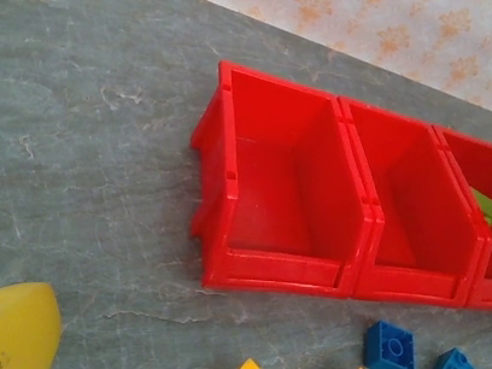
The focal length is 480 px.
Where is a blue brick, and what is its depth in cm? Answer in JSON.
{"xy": [388, 356], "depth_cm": 35.9}
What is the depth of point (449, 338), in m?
0.424
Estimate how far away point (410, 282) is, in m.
0.388
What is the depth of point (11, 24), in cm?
42.8
